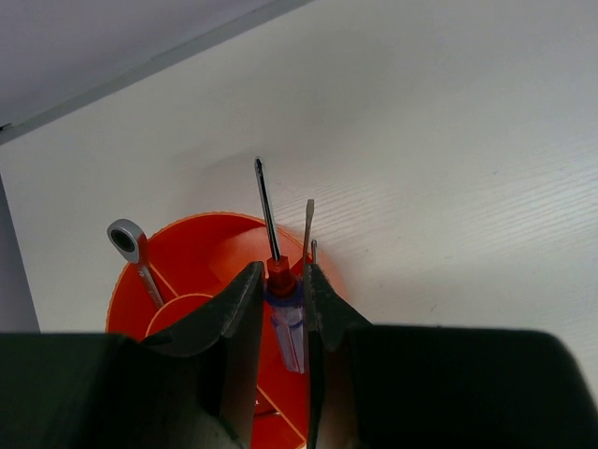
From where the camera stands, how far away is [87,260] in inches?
13.37

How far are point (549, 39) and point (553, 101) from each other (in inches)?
1.84

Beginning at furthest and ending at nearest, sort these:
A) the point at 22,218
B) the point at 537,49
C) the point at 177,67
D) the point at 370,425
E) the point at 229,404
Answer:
the point at 22,218 > the point at 177,67 > the point at 537,49 > the point at 229,404 > the point at 370,425

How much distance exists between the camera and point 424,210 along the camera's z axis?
0.281 meters

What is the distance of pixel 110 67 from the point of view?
1.111ft

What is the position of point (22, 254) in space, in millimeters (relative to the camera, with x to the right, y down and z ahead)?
(-268, 24, 355)

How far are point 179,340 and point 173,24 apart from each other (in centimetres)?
32.5

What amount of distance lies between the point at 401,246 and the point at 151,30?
27.9 cm

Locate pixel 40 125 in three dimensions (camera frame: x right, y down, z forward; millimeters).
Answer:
(-254, -104, 360)

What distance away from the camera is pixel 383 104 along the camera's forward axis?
291 mm

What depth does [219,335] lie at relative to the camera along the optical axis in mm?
76

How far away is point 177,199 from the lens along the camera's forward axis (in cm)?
32.4

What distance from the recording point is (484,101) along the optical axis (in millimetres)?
276

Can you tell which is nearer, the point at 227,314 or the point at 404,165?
the point at 227,314

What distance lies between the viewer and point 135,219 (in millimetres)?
331

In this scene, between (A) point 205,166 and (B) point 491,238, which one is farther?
(A) point 205,166

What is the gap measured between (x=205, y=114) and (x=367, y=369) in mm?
324

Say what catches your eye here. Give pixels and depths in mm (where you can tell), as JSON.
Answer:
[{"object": "blue-red screwdriver", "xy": [285, 313], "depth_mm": 145}, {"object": "silver ring wrench", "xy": [129, 241]}]
